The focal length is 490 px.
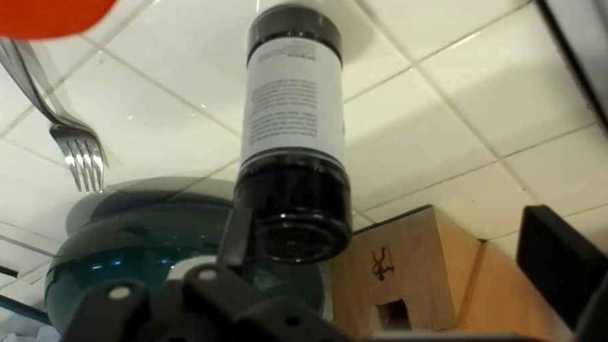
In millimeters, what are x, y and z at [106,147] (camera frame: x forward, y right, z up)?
(312, -125, 15)

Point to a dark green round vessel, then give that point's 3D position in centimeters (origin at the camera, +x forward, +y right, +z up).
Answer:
[153,241], at (32.6, -10.0, -4.7)

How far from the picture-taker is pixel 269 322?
0.091 meters

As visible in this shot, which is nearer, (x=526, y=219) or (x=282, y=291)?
(x=526, y=219)

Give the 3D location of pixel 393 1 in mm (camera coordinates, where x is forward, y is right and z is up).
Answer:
(221, 40, 76)

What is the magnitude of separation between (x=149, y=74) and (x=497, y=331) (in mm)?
299

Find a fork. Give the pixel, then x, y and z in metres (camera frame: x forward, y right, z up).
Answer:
(79,152), at (0.301, -0.137, 0.011)

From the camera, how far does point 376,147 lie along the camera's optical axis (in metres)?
0.314

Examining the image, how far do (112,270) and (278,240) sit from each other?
189mm

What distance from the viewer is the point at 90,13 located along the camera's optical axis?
85 mm

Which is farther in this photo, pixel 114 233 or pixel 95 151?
pixel 114 233

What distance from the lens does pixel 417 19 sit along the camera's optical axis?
0.231 metres

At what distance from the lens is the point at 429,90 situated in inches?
10.63

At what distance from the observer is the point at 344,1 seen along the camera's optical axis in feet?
0.725

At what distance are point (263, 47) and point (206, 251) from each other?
162 millimetres

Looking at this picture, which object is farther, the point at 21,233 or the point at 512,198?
the point at 21,233

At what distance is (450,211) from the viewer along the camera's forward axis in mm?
385

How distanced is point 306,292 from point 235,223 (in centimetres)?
24.2

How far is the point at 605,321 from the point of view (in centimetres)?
9.2
